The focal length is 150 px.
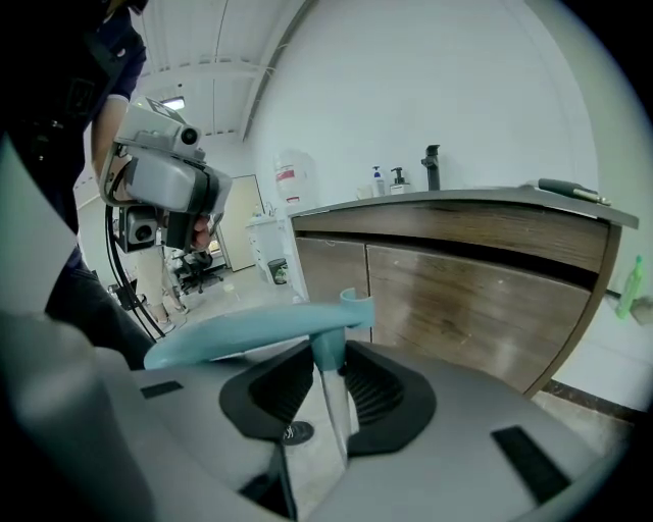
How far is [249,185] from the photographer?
262.5cm

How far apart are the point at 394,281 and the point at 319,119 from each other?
4.031 feet

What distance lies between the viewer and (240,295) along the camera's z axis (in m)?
1.812

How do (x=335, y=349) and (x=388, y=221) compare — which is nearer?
(x=335, y=349)

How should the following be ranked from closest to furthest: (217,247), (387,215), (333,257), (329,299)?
(387,215) → (333,257) → (329,299) → (217,247)

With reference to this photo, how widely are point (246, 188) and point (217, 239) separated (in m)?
1.148

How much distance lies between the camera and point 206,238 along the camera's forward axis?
12.2 cm

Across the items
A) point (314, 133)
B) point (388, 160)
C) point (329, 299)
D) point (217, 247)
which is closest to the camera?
point (329, 299)

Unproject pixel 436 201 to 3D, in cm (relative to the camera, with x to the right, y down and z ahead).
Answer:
(14.3, -8.4, 17.5)

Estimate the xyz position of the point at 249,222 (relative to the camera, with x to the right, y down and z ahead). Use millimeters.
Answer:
(-1049, -537, 1851)

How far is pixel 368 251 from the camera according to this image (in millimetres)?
327

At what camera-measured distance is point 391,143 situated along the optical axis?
584mm

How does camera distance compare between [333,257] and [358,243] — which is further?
[333,257]

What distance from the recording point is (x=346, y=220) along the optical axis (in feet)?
1.132

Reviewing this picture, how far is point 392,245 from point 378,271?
0.070 metres

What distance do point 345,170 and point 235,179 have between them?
272.5 centimetres

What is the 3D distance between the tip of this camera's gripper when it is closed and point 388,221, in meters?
0.224

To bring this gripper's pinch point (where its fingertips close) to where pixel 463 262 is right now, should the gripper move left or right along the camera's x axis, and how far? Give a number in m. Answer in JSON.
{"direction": "right", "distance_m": 0.191}

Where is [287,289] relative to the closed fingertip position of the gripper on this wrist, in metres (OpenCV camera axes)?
(-0.497, 0.248, 1.675)

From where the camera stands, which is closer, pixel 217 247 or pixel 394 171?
pixel 394 171

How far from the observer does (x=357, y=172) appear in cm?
81.3

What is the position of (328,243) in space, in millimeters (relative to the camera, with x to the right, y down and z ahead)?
(-5, -61, 452)

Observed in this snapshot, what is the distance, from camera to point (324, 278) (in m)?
0.543

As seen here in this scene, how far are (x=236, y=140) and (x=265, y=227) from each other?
2.457 m

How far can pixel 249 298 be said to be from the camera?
5.578 feet

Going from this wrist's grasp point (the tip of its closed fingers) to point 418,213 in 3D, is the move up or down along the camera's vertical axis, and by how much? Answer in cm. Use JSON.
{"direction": "up", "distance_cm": 12.7}

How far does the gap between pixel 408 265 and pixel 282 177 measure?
4.122ft
